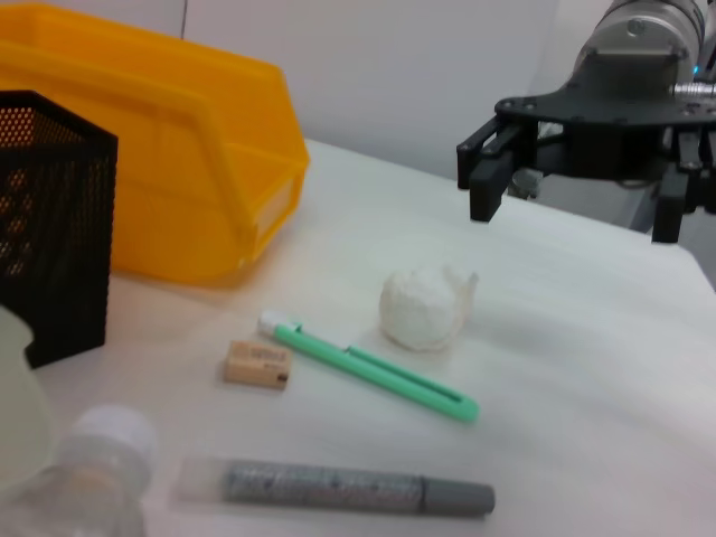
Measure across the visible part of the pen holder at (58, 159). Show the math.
Physical size ≈ 11.8 cm
Edge pixels: (58, 106), (58, 358)
Size in the image = 358 - 106 = 252 px
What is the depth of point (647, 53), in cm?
34.2
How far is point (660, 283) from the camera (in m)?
0.611
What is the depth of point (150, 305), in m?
0.387
